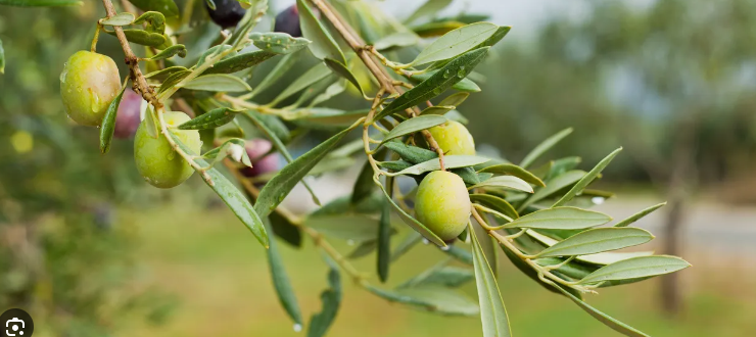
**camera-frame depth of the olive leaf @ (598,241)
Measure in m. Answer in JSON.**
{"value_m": 0.30}

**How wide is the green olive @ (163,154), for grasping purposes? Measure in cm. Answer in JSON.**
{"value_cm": 2}

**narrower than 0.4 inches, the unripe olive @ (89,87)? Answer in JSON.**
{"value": false}

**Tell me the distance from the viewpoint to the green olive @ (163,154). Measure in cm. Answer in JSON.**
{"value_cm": 28}

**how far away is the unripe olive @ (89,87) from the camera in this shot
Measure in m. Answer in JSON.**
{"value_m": 0.28}

